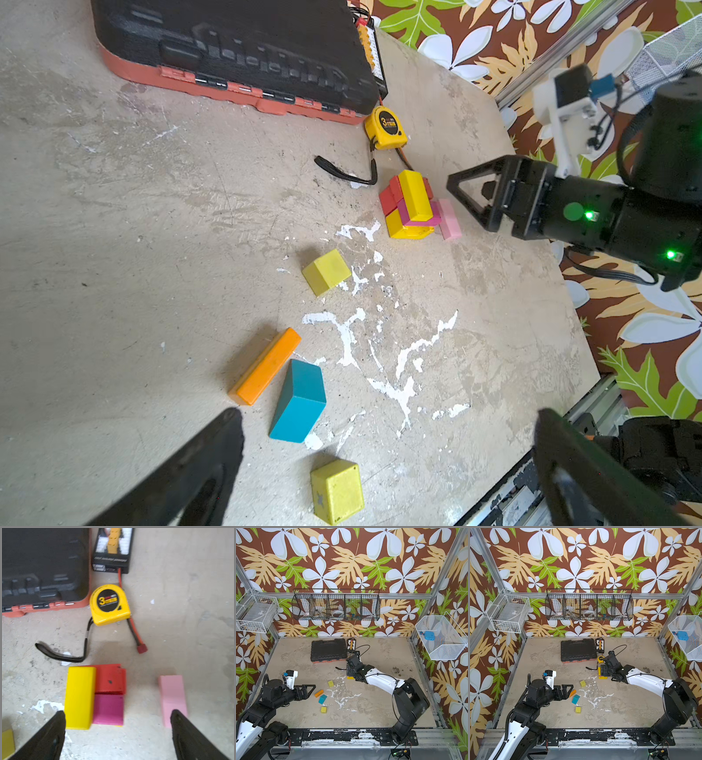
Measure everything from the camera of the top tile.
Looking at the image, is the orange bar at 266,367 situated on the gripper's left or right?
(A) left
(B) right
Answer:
A
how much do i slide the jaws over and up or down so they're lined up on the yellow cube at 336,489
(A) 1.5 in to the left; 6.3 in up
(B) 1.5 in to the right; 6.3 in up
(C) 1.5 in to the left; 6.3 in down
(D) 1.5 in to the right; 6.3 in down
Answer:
C
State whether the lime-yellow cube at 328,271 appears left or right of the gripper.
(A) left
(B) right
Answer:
A
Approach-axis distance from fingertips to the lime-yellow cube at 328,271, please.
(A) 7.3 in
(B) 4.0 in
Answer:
A
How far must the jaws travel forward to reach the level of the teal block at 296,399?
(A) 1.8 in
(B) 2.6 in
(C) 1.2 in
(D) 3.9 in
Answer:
D
